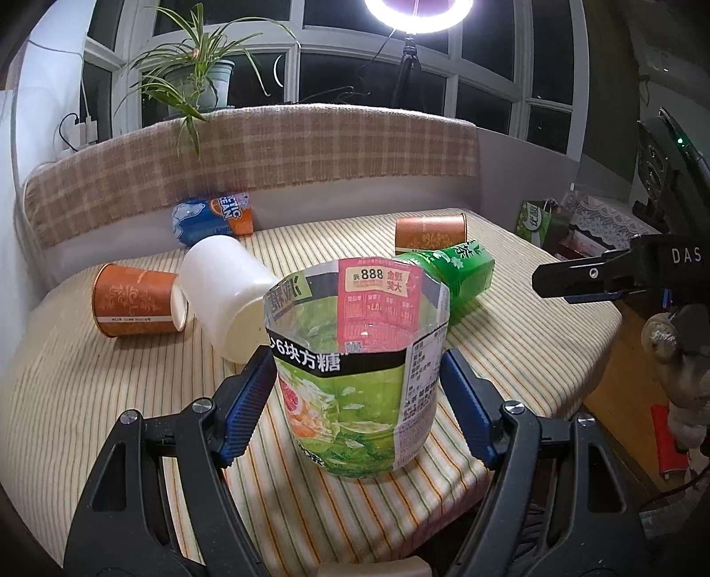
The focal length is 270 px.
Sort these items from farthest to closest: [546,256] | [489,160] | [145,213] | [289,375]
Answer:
[489,160], [546,256], [145,213], [289,375]

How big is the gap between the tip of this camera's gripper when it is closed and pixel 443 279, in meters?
0.112

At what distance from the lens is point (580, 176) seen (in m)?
0.739

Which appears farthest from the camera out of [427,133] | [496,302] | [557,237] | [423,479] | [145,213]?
[557,237]

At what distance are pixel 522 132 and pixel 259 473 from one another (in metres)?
2.250

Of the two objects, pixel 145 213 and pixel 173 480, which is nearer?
pixel 173 480

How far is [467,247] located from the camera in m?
0.255

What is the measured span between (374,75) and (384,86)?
0.258ft

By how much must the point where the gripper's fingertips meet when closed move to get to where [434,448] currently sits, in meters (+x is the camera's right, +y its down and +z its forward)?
(0.050, 0.072, 0.016)

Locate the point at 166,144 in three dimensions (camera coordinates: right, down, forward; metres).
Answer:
(-0.277, -0.200, 0.290)

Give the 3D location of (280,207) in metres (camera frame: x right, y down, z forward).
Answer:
(-0.127, -0.122, 0.431)

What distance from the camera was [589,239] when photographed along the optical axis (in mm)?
726

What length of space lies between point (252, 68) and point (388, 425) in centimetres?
125.3

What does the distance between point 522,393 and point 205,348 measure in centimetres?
26.6

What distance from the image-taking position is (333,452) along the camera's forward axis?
10.1cm

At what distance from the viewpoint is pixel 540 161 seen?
68.0 cm

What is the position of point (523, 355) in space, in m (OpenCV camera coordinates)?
(0.154, 0.068, 0.214)

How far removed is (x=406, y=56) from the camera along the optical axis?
1.531 ft

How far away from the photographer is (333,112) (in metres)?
0.383

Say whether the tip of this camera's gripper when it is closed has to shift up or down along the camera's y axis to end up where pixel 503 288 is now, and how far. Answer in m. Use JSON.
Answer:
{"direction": "up", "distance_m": 0.026}

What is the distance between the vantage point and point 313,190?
0.442 meters

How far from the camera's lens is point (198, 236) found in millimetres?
340

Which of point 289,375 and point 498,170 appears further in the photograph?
point 498,170

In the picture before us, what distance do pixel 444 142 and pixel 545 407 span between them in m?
0.516

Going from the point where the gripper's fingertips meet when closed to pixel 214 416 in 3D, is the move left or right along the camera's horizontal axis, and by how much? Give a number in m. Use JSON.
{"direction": "left", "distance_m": 0.044}

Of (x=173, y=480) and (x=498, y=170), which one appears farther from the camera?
(x=498, y=170)

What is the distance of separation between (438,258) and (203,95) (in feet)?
1.619
